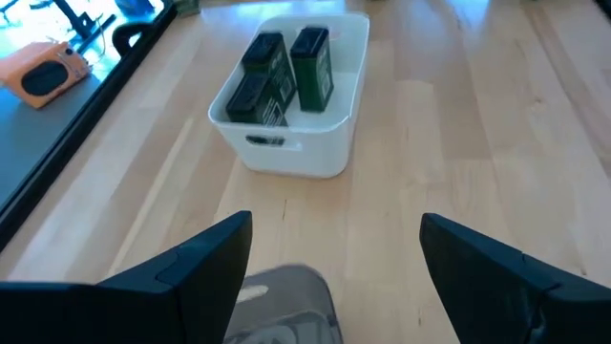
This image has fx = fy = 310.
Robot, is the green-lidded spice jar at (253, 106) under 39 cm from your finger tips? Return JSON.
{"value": true}
